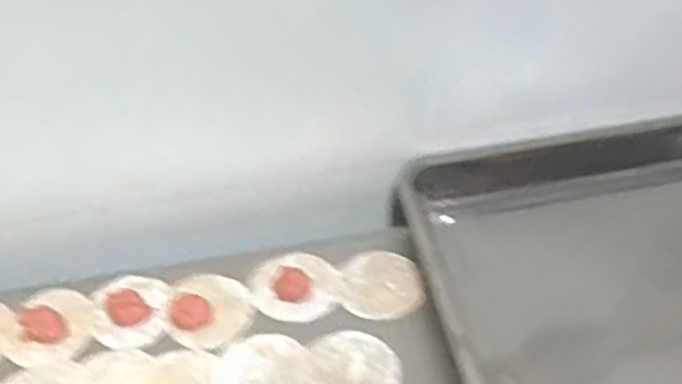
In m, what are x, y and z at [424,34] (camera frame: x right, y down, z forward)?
(0.079, -0.149, 0.701)

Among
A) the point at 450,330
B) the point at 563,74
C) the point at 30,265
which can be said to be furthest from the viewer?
the point at 30,265

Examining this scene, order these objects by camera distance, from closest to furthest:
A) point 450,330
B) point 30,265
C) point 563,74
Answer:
point 450,330, point 563,74, point 30,265

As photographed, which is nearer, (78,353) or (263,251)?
(78,353)

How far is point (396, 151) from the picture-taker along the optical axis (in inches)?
29.79

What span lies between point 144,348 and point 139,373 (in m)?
0.030

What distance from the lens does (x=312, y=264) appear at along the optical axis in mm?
719

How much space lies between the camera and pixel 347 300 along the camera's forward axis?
0.687 m

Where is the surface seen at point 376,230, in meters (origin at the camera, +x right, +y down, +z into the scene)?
(0.038, 0.040, 0.780)

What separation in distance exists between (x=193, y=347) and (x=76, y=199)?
0.224 metres

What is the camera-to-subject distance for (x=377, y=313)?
67.2 centimetres

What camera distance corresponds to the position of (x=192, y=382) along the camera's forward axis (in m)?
0.633

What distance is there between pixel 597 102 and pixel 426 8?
0.208 meters

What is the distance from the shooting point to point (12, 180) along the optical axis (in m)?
0.775

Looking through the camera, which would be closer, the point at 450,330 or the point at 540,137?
the point at 450,330

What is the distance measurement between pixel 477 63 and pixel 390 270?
215mm

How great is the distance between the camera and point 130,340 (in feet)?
2.204

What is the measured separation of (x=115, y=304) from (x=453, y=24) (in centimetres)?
40.2

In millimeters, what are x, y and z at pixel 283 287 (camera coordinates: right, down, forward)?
(-53, 88, 692)

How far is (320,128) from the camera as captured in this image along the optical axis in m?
0.759

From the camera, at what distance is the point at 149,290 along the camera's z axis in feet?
2.312

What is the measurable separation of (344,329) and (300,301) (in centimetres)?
5.0
